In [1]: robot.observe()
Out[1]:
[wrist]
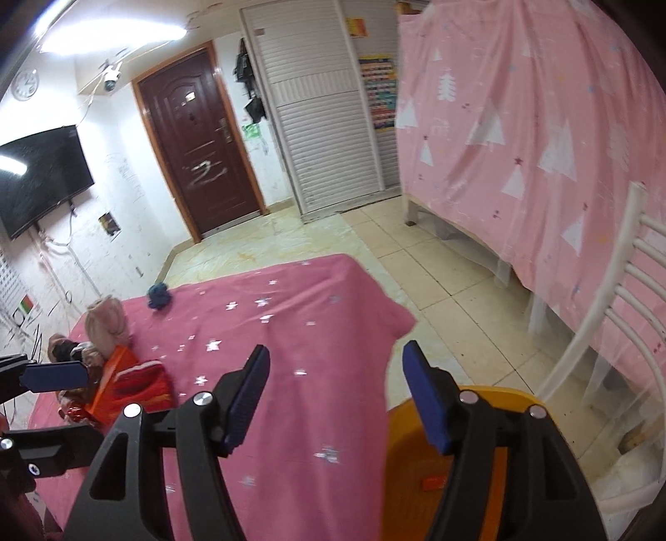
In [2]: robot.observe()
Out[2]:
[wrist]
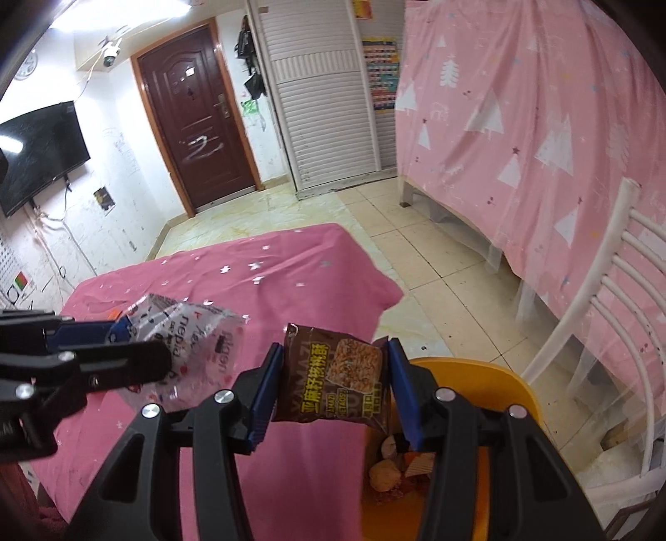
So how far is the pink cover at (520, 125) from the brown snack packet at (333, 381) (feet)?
3.7
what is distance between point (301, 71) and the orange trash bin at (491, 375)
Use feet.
6.9
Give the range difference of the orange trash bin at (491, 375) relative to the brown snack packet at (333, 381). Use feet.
0.5
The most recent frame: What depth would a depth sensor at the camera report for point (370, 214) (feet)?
5.8
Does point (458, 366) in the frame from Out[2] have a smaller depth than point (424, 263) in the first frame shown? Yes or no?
Yes.
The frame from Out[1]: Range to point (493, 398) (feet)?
0.7
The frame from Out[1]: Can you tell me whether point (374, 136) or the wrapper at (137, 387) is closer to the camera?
wrapper at (137, 387)
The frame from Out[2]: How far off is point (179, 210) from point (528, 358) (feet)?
10.5
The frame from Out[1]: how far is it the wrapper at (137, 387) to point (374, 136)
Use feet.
7.4
